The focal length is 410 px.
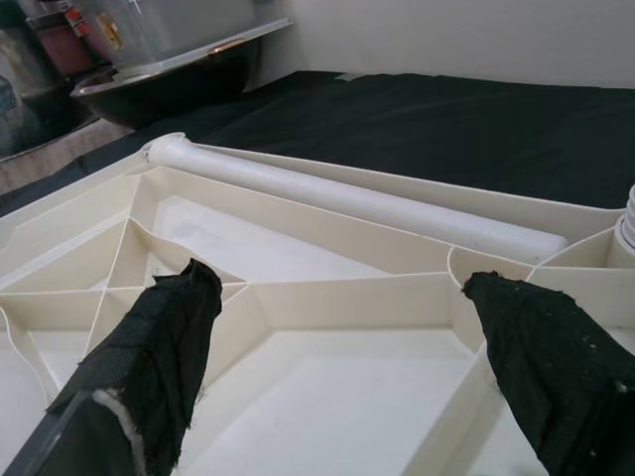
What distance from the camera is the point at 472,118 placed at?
40.0 cm

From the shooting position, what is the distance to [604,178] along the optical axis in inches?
10.45

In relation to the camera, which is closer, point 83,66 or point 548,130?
point 548,130

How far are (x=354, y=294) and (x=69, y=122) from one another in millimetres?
969

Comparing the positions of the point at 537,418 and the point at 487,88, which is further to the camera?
the point at 487,88

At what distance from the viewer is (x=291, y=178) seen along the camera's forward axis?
0.995 feet

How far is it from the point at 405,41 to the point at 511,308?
0.557 m

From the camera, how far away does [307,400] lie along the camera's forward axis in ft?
0.564

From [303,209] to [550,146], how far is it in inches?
8.32

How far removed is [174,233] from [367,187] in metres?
0.164

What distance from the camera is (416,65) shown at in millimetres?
562

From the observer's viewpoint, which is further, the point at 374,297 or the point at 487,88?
the point at 487,88

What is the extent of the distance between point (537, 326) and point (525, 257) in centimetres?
11.9

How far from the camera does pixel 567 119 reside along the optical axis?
35.0cm

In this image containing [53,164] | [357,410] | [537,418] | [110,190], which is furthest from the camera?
[53,164]

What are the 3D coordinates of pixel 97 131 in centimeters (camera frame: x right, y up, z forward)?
(-49.9, 24.2, 90.2)

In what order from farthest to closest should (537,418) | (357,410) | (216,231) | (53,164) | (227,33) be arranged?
(53,164) > (227,33) > (216,231) > (357,410) > (537,418)

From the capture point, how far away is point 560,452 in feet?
0.224

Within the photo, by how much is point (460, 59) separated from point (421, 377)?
461 millimetres

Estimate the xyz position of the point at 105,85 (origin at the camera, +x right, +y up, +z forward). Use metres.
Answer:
(-0.355, 0.254, 0.664)

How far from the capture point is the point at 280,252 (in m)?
0.264

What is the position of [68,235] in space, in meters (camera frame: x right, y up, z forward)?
(-0.228, 0.003, 0.364)

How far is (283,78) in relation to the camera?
2.493ft
